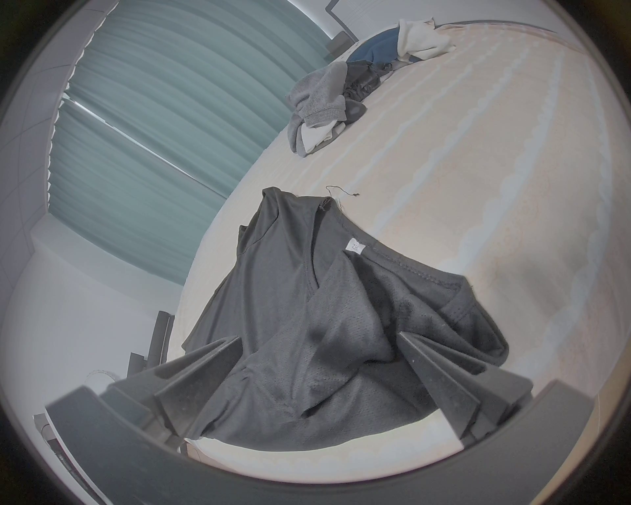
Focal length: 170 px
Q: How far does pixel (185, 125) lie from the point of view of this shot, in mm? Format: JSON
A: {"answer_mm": 1013}
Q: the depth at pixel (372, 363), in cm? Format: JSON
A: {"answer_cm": 9.6}
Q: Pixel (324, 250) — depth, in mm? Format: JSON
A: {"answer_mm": 185}
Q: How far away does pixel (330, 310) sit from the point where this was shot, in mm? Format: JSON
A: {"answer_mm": 124}
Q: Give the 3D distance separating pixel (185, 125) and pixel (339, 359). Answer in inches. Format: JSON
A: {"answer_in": 72.9}
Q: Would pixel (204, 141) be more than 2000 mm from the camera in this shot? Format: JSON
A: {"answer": false}
